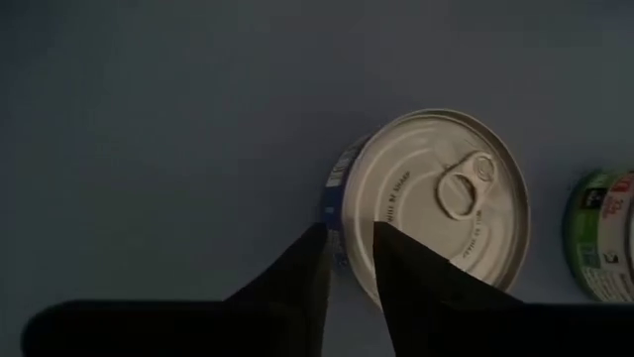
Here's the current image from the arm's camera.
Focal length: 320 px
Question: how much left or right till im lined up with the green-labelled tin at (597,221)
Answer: 13.6 cm to the right

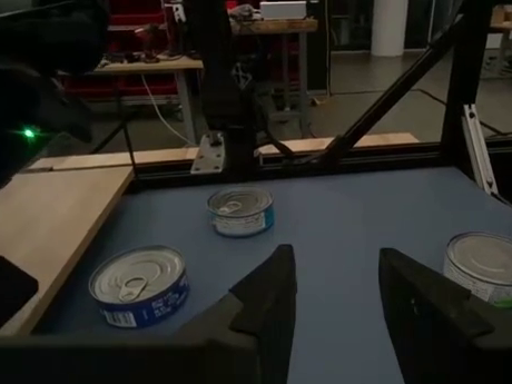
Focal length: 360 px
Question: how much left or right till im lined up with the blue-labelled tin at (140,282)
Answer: 16.6 cm to the left

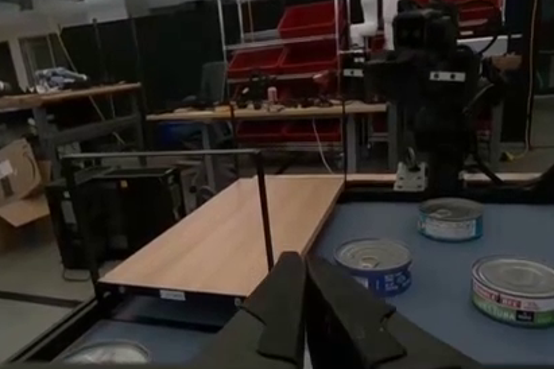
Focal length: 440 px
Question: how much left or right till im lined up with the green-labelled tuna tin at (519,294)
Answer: 20.9 cm to the right

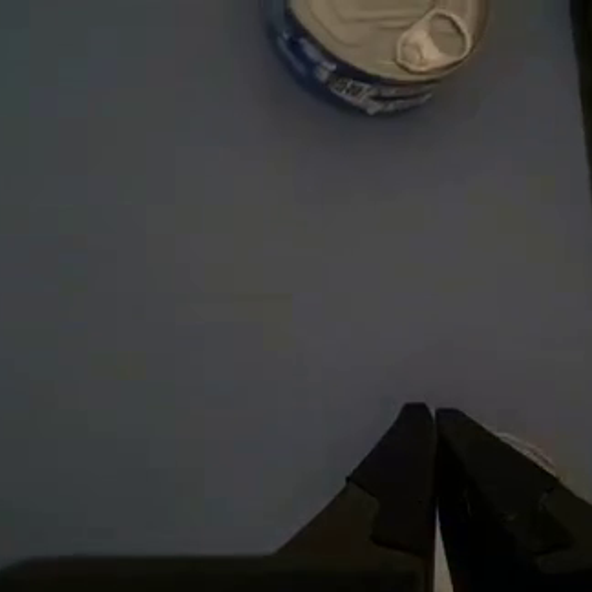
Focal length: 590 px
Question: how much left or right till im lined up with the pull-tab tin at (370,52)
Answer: 1.5 cm to the left

